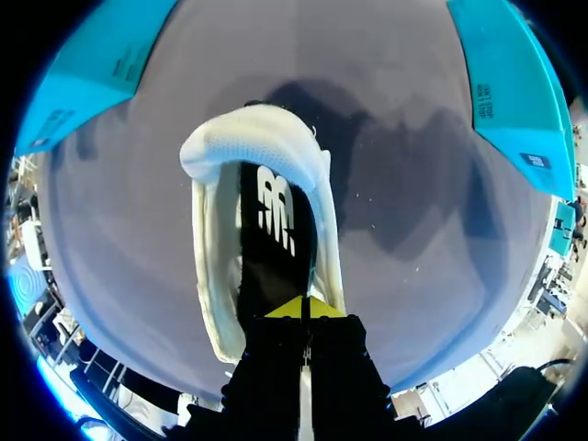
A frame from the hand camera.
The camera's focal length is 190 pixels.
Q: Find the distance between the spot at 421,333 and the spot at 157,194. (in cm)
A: 42.7 centimetres
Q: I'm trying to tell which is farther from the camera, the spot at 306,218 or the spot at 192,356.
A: the spot at 192,356
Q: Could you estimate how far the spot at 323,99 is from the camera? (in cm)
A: 14.2 centimetres
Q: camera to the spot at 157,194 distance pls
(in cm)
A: 15.2 centimetres
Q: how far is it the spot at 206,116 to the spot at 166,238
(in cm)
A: 13.0 centimetres
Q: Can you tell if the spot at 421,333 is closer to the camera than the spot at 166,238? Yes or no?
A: no
